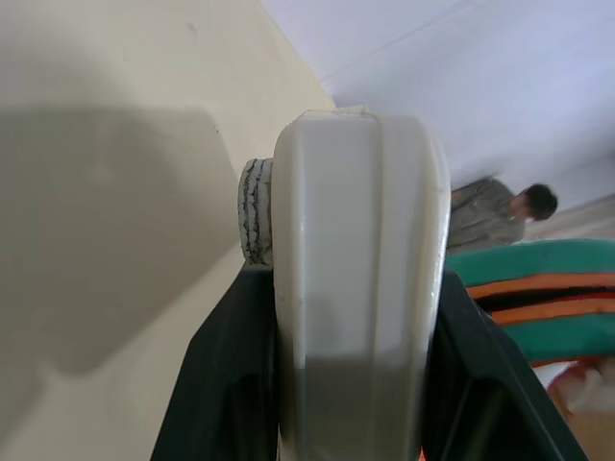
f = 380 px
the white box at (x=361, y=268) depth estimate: 62 millimeters
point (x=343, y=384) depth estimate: 64 millimeters
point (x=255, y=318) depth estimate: 64 millimeters
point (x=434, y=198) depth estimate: 61 millimeters
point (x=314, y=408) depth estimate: 65 millimeters
